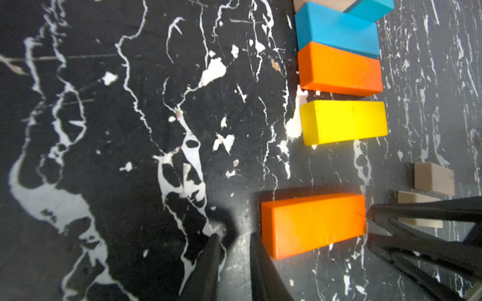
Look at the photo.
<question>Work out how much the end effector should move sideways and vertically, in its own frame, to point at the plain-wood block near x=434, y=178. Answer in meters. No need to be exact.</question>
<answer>0.21 meters right, 0.02 meters down</answer>
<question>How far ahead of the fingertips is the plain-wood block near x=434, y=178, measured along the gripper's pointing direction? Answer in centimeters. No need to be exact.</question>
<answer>8 centimeters</answer>
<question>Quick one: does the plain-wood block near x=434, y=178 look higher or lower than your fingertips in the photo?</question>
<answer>higher</answer>
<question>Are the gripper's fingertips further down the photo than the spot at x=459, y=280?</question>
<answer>no</answer>
